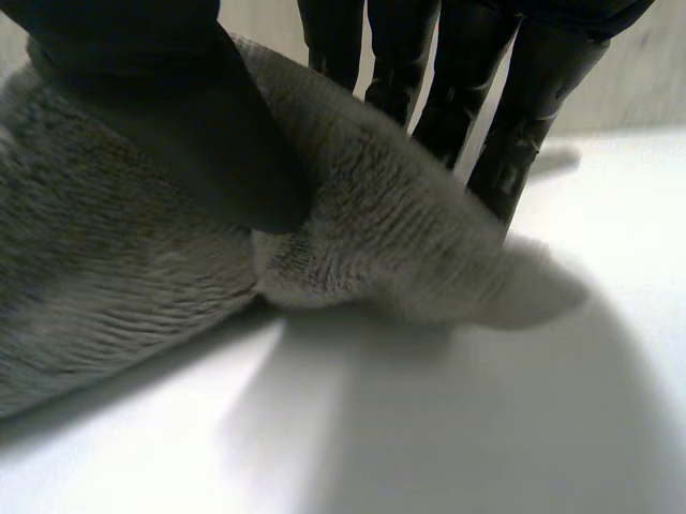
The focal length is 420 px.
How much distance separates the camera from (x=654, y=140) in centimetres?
49.8

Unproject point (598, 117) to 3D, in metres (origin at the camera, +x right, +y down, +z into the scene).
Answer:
(0.334, -0.176, 0.538)

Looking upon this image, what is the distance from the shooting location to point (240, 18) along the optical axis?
59.5 cm

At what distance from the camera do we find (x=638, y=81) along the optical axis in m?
0.52

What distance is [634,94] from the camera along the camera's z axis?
521 mm

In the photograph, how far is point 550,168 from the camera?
1.571ft

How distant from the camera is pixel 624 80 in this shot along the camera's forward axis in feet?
1.70

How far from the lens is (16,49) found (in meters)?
0.70

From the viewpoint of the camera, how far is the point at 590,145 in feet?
1.68

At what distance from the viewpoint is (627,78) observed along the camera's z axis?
20.34 inches

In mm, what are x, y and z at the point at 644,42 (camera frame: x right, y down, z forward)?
(365, -253, 500)
